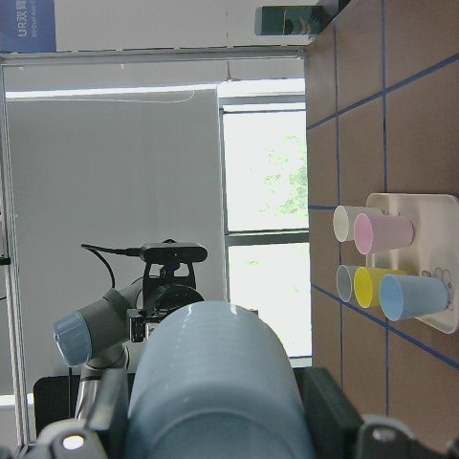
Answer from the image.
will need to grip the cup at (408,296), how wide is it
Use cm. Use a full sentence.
The span of the cup at (408,296) from edge to edge is 6.4 centimetres.
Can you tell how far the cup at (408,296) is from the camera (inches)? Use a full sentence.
In camera coordinates, the cup at (408,296) has a depth of 27.1 inches.
